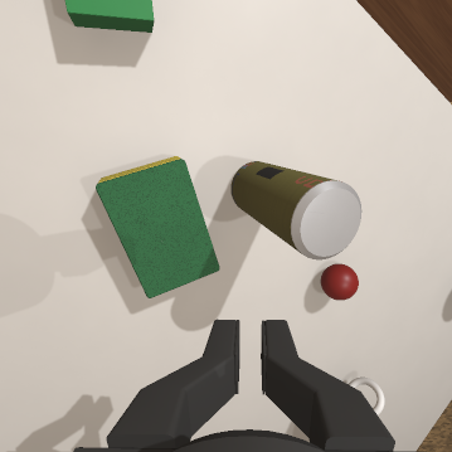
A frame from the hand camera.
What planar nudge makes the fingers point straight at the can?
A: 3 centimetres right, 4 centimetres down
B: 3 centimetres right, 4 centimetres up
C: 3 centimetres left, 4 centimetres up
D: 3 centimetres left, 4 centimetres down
B: 3 centimetres right, 4 centimetres up
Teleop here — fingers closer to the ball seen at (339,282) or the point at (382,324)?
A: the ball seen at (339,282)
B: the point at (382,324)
A: the ball seen at (339,282)
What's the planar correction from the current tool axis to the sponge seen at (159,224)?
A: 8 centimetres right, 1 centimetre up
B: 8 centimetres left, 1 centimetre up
B: 8 centimetres left, 1 centimetre up
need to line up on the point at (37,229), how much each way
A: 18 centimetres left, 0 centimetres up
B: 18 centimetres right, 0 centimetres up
A: 18 centimetres left, 0 centimetres up
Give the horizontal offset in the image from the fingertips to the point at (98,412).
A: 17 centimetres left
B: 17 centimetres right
A: 17 centimetres left
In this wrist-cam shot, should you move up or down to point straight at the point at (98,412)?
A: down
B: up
A: down
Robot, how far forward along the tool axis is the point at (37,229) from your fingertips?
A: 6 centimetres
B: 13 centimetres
B: 13 centimetres
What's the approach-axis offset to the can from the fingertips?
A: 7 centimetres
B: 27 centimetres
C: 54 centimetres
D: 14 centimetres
A: 7 centimetres
